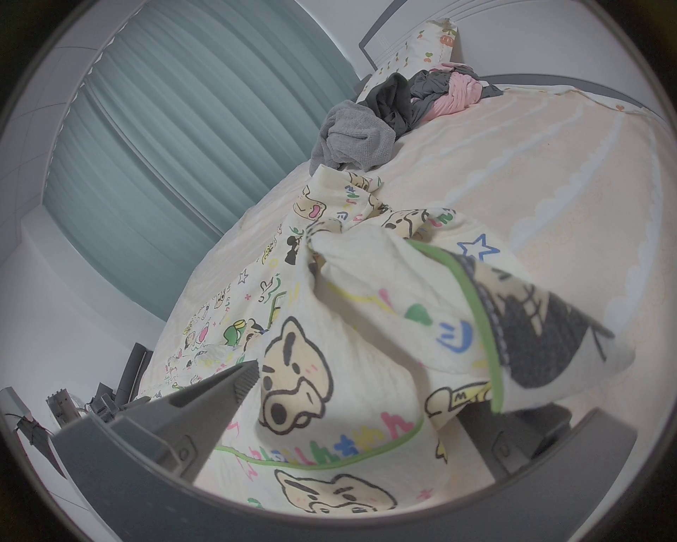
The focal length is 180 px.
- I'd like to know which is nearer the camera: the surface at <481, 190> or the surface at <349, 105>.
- The surface at <481, 190>.
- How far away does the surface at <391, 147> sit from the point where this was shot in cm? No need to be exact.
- About 26 cm.
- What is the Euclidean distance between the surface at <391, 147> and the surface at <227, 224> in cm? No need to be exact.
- About 155 cm.
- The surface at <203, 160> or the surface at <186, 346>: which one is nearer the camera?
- The surface at <186, 346>.
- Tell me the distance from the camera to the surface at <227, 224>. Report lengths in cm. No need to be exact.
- About 140 cm.
